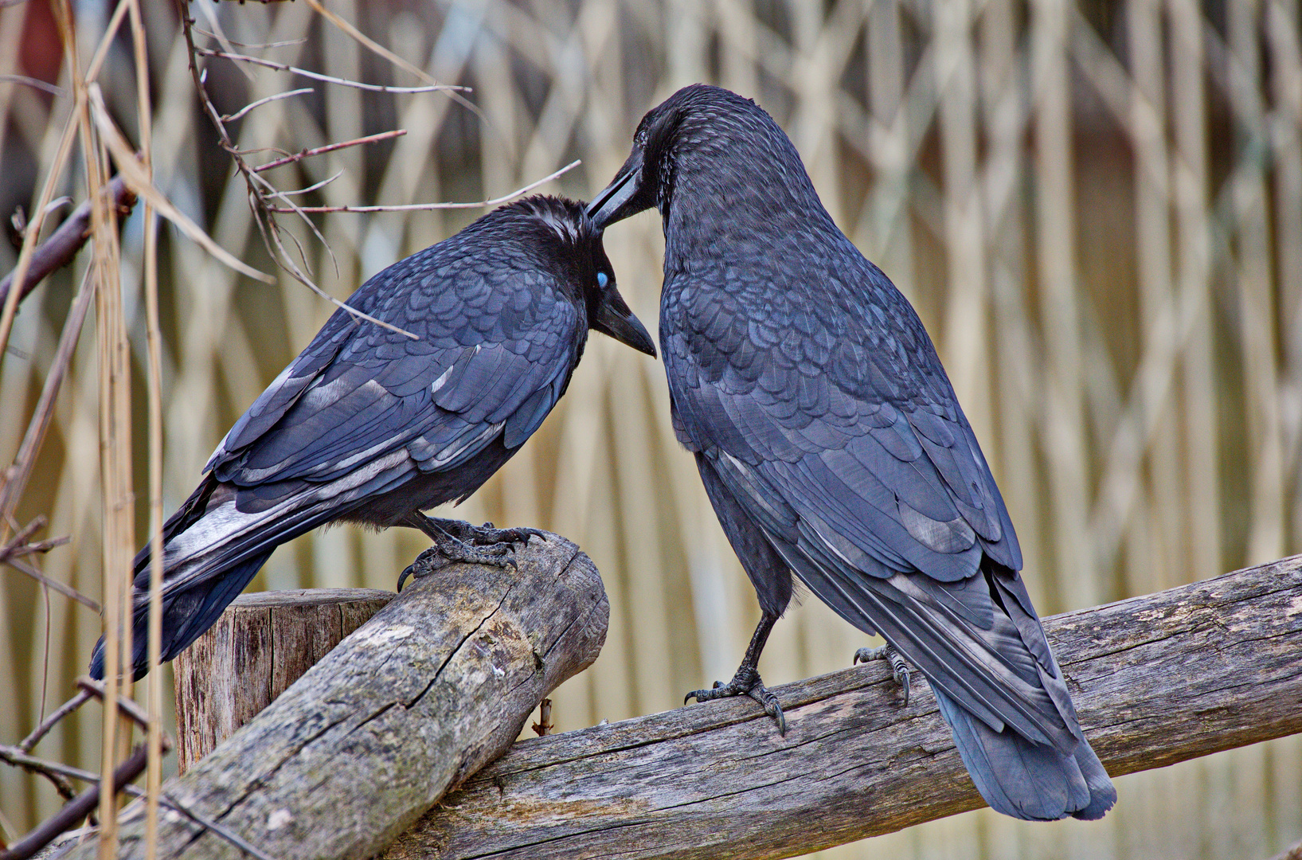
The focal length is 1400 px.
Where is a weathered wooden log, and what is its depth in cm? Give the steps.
Location: (389, 716)
Endpoints: (81, 856), (596, 579)
Apparent size = √((596 - 81)² + (856 - 579)²) = 585 px
Actual size ≈ 27.4 cm
Distance = focal length × actual size / apparent size = 1400 × 27.4 / 585 = 65.6 cm
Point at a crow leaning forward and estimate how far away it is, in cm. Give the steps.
Location: (844, 443)
Endpoints: (651, 111), (1052, 818)
Apparent size = √((1052 - 651)² + (818 - 111)²) = 813 px
Actual size ≈ 45.6 cm
Distance = focal length × actual size / apparent size = 1400 × 45.6 / 813 = 78.5 cm
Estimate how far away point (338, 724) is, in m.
0.623
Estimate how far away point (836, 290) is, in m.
0.834
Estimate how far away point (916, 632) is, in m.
0.695
